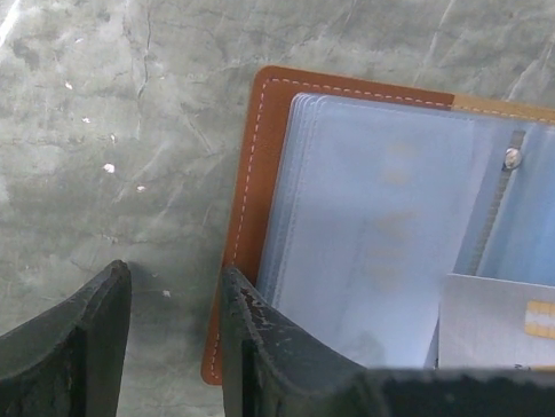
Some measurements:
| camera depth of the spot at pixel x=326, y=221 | 15 centimeters. |
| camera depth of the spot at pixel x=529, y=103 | 16 centimeters. |
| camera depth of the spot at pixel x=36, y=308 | 15 centimeters. |
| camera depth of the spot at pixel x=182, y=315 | 16 centimeters. |
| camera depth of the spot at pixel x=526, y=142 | 16 centimeters. |
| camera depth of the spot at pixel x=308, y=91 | 14 centimeters. |
